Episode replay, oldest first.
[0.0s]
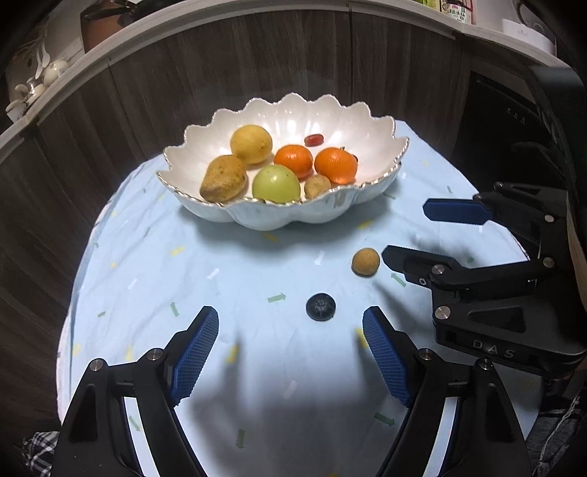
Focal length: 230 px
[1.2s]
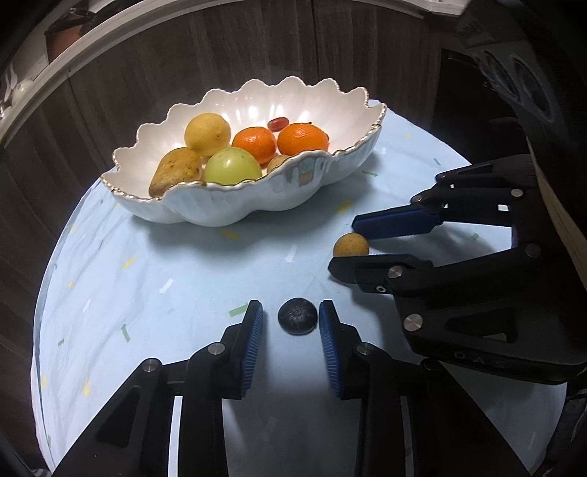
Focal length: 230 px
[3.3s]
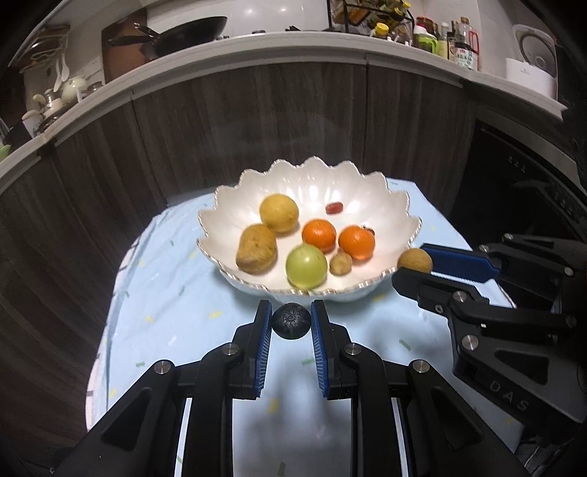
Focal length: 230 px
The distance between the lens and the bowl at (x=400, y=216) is 27.6 cm.
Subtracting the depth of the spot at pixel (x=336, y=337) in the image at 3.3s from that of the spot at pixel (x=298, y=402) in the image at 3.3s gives 7.7 cm.
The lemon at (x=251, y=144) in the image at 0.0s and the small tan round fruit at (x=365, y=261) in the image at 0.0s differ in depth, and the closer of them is the small tan round fruit.
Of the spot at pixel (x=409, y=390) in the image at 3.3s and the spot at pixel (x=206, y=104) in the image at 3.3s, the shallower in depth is the spot at pixel (x=409, y=390) in the image at 3.3s.
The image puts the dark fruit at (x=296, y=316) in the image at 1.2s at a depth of 11.5 cm.
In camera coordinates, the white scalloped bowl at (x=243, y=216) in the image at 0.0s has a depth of 16.1 cm.
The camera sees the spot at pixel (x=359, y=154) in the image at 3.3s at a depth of 56.3 cm.
